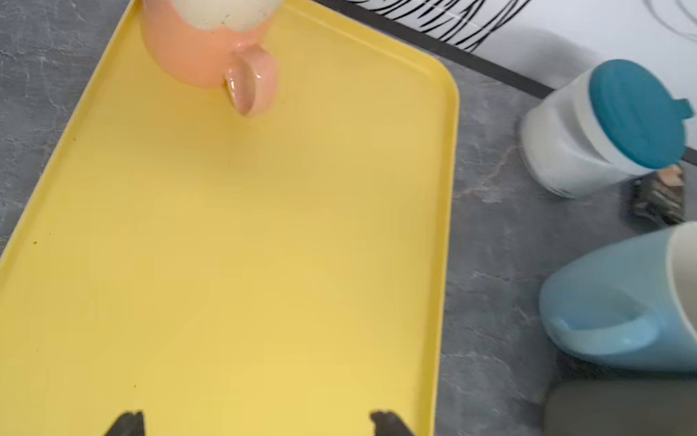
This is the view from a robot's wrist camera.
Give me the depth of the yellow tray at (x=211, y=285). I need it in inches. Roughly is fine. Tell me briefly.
Roughly 11 in.
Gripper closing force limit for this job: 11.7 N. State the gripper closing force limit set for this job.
The gripper closing force limit is 11.7 N.
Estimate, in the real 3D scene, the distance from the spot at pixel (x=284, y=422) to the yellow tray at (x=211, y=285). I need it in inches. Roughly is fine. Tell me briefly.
approx 3 in
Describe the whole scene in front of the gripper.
A large yellow tray lies on a grey, marbled surface, with a peach and cream mug at its far edge. To the right of the tray are a white container with a teal lid and a light blue mug. Two dark gripper tips show at the bottom edge, and a white area with black curved lines is at the top.
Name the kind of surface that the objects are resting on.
A grey, marble-patterned countertop
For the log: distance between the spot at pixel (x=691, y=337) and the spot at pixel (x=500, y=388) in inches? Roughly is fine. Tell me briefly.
The distance is about 4 in.
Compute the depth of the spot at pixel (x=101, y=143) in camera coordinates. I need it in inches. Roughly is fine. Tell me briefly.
Roughly 10 in from the viewpoint.
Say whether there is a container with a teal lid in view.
Yes, there is.
